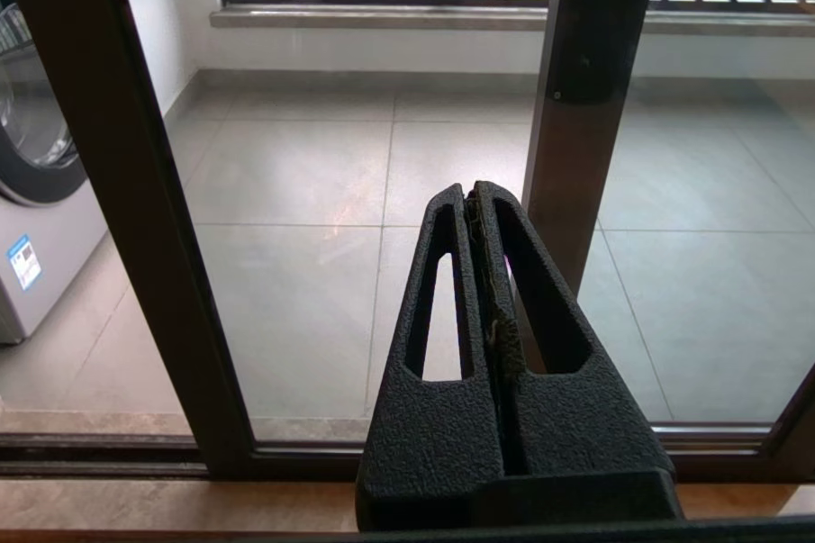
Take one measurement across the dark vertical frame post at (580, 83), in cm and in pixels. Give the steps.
Physical size ≈ 8.9 cm
Endpoints: (539, 74), (625, 93)
Apparent size = √((625 - 539)² + (93 - 74)²) = 88 px
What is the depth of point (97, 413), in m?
1.120
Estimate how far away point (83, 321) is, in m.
1.295
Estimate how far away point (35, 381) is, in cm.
117.5
